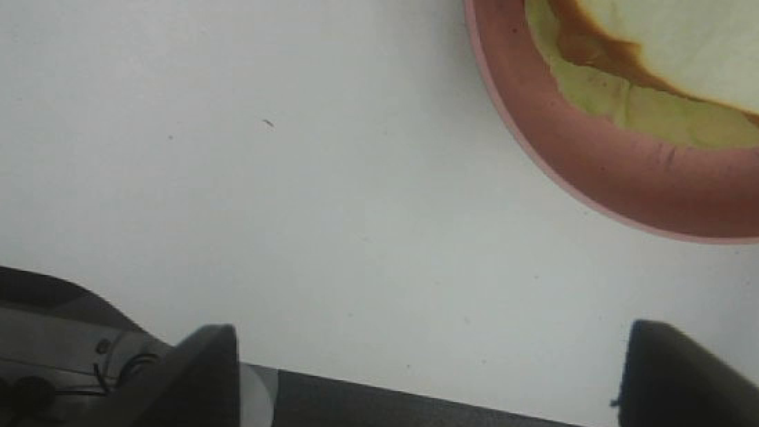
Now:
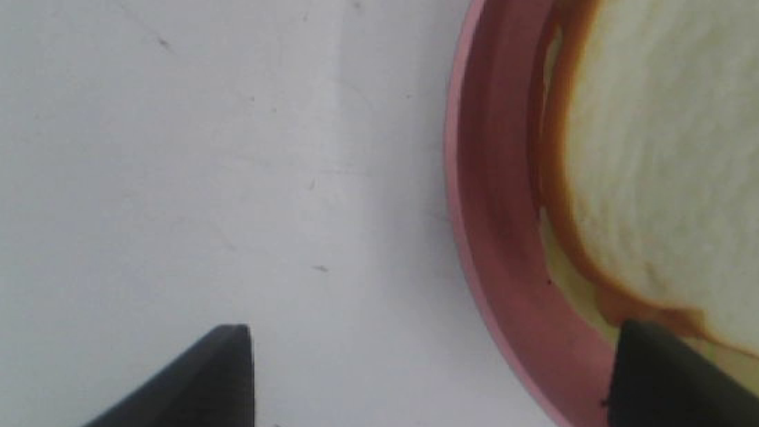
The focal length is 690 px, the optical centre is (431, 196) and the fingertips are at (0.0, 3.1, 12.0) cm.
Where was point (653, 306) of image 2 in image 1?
[607, 37]
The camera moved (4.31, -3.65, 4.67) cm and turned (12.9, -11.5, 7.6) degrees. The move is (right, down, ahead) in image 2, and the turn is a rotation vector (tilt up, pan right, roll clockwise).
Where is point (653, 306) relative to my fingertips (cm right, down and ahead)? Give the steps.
Match in image 1: (607, 37)
Lens distortion: small
Corrected for the turn = (607, 37) rotated by (-12.9, 11.5, -7.6) degrees = (743, 158)
Disparity in y = 158 - 306 = -148 px
Pixels from centre = 158 - 196 = -38 px
Depth = (focal length * move down - pixels from centre * move ahead) / disparity = (690 * (-3.65) - (-38) * 4.67) / (-148) = (-2518.5 - (-177.46)) / (-148) = -2341.04 / (-148) = 15.8 cm
Right of the camera = (x - centre x) * depth / focal length = (653 - 431) * 15.8 / 690 = 5.1 cm
Down from the camera = (y - centre y) * depth / focal length = (306 - 196) * 15.8 / 690 = 2.5 cm
From the fingertips = (right, down, depth) - fingertips = (5.1, 2.5, 15.8) - (0.0, 3.1, 12.0) = (5.1, -0.6, 3.8) cm
Would the fingertips close on that exact spot? no
